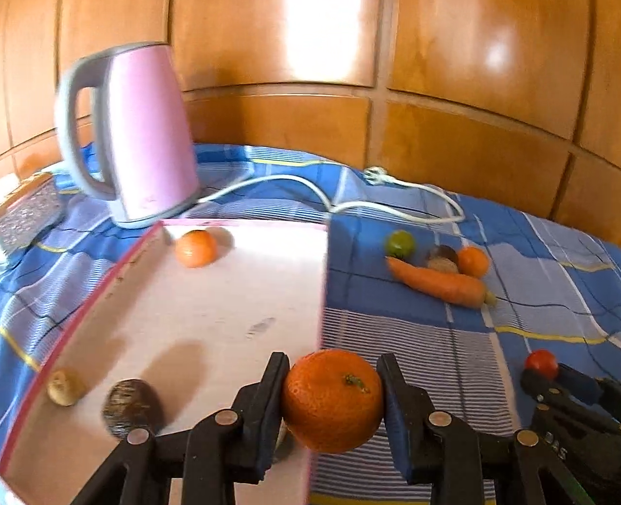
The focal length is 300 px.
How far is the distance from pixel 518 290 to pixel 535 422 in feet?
0.69

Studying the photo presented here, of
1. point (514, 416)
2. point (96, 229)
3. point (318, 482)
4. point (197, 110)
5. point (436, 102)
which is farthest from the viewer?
point (197, 110)

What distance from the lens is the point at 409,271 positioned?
0.27 meters

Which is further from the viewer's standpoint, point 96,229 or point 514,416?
point 96,229

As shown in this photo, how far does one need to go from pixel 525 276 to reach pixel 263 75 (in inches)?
19.65

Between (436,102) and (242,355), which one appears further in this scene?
(436,102)

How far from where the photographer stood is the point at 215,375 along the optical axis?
18.1 centimetres

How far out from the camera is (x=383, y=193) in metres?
0.43

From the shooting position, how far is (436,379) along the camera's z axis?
187 millimetres

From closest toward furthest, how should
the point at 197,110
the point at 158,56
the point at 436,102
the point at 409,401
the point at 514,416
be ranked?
1. the point at 409,401
2. the point at 514,416
3. the point at 158,56
4. the point at 436,102
5. the point at 197,110

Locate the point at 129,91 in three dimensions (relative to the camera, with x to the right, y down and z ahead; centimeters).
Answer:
(-21.6, -19.5, 26.9)

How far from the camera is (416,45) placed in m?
0.37

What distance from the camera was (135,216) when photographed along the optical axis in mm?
344

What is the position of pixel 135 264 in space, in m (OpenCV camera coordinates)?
(-0.174, 0.008, 0.261)

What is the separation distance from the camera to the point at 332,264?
29.8 centimetres

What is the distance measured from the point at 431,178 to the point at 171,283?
0.44m

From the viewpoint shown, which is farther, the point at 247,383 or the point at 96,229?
the point at 96,229

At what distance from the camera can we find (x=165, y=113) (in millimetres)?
314

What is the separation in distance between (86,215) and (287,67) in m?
0.42

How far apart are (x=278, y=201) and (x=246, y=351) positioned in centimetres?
21.6

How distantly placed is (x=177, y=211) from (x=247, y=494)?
1.133 ft

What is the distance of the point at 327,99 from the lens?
0.45 meters

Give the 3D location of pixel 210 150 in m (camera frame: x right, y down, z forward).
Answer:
(-0.181, -0.187, 0.500)
